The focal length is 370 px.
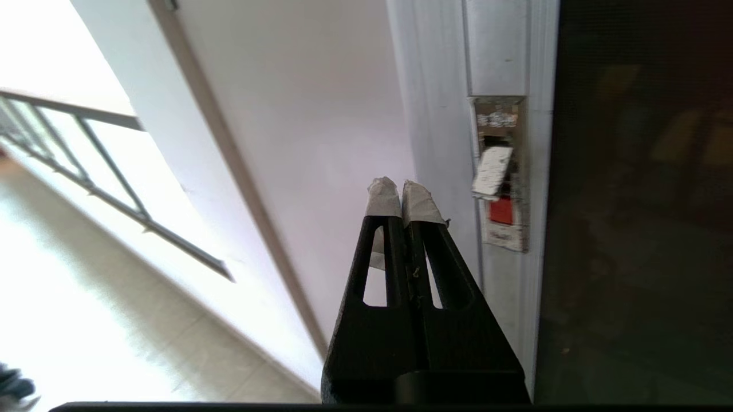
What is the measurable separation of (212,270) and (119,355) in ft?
3.386

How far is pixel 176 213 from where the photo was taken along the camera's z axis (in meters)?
1.685

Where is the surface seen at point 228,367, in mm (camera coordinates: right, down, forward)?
(-691, 807, 1844)

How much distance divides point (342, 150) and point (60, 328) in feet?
9.124

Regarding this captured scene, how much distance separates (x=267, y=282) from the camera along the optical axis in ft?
3.676

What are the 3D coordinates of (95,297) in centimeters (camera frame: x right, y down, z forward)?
(-188.9, 63.7, 256.8)

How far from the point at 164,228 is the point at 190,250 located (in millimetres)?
365

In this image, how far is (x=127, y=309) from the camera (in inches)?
93.75

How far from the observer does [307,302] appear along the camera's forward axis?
1091 mm

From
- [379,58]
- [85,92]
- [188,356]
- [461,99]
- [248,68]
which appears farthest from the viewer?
[188,356]

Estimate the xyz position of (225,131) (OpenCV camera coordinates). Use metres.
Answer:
(-0.309, -0.163, 0.810)

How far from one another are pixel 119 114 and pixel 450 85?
5.097 feet

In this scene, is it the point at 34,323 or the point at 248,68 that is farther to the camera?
the point at 34,323

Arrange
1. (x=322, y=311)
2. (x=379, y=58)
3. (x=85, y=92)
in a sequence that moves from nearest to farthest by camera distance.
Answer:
(x=379, y=58), (x=322, y=311), (x=85, y=92)

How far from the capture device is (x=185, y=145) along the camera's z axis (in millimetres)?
930

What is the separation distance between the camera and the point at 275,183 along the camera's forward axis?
803 mm

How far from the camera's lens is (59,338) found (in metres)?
2.313

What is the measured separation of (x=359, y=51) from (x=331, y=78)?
0.071 meters

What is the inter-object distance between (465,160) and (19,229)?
5103 millimetres

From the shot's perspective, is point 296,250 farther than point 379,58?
Yes

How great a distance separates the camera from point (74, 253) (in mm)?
3101

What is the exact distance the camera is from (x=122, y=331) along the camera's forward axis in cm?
223.9

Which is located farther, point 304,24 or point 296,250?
point 296,250
